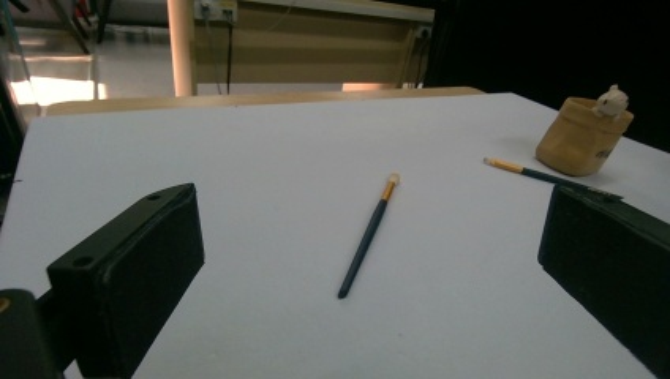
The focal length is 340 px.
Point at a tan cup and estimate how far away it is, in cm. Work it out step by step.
Position in the image: (582, 136)
Edge pixels: (557, 119), (611, 153)
Span in pixels = sqrt((611 - 557)^2 + (153 - 119)^2) = 64 px
Physical span ≈ 7.0 cm
Depth = focal length * physical span / span in pixels = 340 * 7.0 / 64 = 37.2 cm
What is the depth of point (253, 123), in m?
0.39
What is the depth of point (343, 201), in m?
0.29
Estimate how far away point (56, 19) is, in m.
2.50
